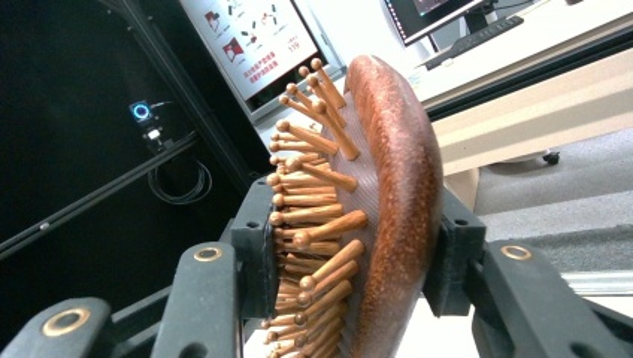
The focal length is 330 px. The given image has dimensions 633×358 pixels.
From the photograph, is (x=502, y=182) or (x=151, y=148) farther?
(x=502, y=182)

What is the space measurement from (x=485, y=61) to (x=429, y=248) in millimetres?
1224

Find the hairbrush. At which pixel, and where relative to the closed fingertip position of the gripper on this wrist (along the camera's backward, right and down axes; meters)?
(391, 202), offset (0.044, 0.007, -0.002)

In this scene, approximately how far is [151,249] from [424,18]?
5.080ft

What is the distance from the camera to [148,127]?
4.430ft

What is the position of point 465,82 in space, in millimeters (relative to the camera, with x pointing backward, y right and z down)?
(-1062, 491, -316)

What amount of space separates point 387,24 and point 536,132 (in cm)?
83.0

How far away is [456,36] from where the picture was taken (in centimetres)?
166.2

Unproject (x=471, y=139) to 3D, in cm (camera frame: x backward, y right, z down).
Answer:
(-128.7, 61.8, -15.7)

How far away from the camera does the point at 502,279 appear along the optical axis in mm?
66

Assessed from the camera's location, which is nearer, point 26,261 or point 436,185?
point 436,185

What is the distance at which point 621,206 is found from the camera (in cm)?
118.2

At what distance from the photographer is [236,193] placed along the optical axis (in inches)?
62.55

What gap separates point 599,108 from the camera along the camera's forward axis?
3.464 feet

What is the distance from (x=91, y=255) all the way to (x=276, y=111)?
38.08 inches

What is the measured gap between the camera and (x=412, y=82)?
4.104 ft

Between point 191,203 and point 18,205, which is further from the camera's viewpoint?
point 191,203

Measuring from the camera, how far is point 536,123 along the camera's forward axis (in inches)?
45.58
